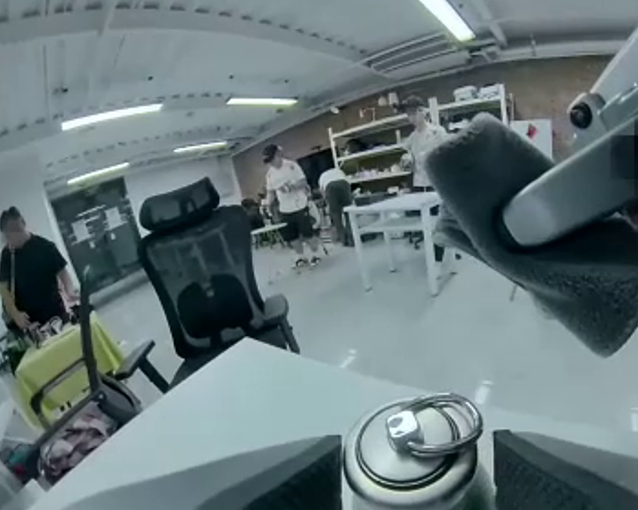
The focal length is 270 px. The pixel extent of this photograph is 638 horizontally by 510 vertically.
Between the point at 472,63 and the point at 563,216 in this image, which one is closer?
the point at 563,216

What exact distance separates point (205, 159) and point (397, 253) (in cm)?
497.4

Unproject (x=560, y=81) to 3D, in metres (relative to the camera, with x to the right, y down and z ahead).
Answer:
(3.075, -2.686, 2.675)

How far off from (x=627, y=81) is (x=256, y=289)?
1.304 m

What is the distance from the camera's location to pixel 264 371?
40.1 cm

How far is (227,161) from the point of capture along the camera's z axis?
6.355 meters

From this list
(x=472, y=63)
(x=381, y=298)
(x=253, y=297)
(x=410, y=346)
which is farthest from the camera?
(x=472, y=63)

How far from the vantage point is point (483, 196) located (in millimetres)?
107

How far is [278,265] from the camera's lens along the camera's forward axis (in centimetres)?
431.4

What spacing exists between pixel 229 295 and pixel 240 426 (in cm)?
101.0

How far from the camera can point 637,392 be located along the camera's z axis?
0.608m

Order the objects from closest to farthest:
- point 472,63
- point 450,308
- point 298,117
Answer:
1. point 450,308
2. point 472,63
3. point 298,117

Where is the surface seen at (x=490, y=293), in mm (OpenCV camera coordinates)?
(1337, 279, 1876)

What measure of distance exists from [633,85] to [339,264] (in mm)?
3580

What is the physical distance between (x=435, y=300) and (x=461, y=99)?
3022 millimetres

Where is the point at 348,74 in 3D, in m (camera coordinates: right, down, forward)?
(0.311, -3.028, 4.390)

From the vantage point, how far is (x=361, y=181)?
4800 millimetres

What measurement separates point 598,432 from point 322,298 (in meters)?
2.604

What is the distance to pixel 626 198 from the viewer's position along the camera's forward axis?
64mm

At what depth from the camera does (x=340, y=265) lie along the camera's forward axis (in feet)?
11.621

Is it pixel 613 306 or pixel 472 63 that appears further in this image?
pixel 472 63

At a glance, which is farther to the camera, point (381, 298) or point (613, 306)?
point (381, 298)

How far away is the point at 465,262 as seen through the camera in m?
2.610
